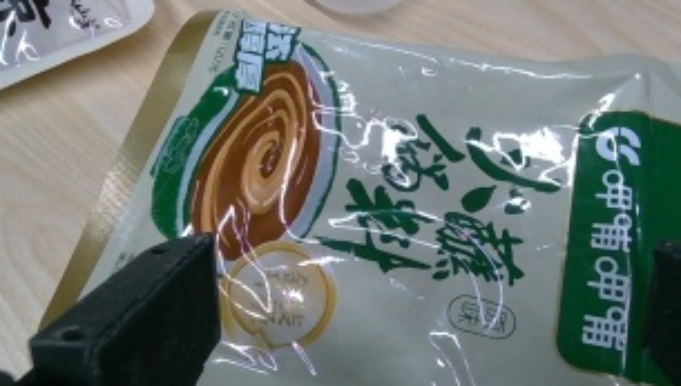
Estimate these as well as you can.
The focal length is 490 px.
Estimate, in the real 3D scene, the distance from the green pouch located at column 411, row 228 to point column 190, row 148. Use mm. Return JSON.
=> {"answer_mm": 69}
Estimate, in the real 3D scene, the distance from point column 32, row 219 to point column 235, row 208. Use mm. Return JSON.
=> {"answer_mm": 68}
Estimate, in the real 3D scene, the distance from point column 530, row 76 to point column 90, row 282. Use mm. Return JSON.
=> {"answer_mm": 137}
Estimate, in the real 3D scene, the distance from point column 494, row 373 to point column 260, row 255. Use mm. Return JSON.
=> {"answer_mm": 66}
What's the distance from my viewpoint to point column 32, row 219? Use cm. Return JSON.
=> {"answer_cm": 15.4}
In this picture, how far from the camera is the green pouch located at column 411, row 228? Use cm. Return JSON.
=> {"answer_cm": 12.9}
